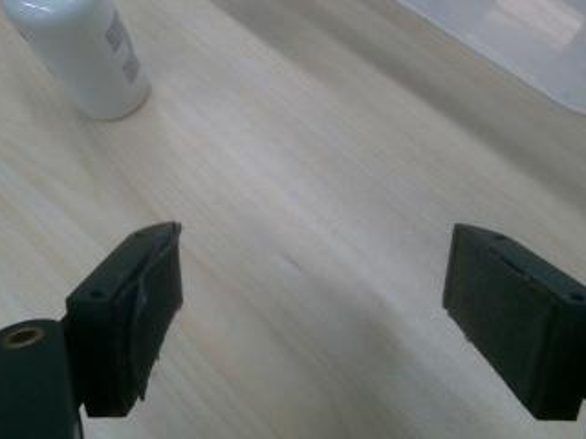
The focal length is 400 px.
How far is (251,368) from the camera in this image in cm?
12.6

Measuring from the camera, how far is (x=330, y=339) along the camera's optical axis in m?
0.13

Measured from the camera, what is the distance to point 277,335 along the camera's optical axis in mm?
130

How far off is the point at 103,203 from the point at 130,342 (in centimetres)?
9.1

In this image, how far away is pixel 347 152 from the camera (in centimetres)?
15.3

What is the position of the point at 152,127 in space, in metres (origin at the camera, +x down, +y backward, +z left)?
(-0.037, -0.155, 0.055)

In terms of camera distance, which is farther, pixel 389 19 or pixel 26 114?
pixel 389 19

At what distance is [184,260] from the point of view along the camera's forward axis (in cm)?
13.7

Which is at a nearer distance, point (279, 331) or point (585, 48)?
point (279, 331)

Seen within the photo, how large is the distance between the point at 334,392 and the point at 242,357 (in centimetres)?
3.1

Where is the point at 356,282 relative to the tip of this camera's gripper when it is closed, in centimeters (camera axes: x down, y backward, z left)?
(1.5, -2.3, -1.7)

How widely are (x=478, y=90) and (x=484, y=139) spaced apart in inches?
0.91

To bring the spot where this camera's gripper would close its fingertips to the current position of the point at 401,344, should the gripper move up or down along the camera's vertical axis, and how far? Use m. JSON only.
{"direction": "down", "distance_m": 0.034}

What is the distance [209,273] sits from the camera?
136mm

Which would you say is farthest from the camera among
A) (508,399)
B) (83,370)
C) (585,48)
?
(585,48)

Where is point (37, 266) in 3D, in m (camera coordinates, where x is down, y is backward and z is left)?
(0.016, -0.135, 0.089)

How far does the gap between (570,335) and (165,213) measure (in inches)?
4.76

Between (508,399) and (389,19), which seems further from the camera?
(389,19)

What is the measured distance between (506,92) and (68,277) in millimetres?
181

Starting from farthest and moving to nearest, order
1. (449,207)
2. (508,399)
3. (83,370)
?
(449,207), (508,399), (83,370)

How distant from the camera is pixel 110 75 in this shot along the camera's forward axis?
0.448 feet

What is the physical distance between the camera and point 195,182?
147mm

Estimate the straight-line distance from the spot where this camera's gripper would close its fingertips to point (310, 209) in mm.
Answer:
34

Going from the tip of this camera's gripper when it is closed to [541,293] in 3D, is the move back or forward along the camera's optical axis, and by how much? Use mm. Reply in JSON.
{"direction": "back", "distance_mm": 43}

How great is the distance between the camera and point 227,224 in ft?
0.47

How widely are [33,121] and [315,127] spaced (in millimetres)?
113

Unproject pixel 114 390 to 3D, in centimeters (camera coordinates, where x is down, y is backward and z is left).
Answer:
(2.8, -6.4, 2.9)
